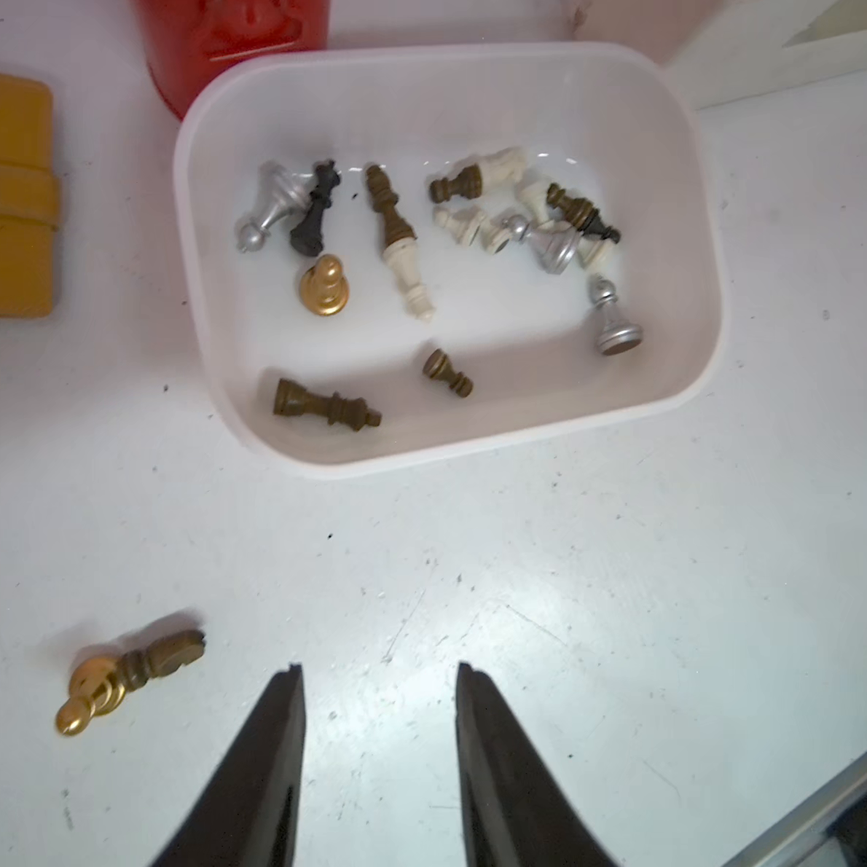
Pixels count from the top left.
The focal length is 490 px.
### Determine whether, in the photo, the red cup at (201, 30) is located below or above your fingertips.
The red cup at (201, 30) appears above the fingertips in the photo.

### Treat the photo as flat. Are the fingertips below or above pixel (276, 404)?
The fingertips appear below pixel (276, 404) in the photo.

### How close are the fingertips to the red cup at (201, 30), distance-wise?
I'd put it at 22.9 cm.

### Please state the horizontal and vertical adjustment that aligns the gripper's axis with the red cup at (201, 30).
Go 6.9 cm left and 13.0 cm up.

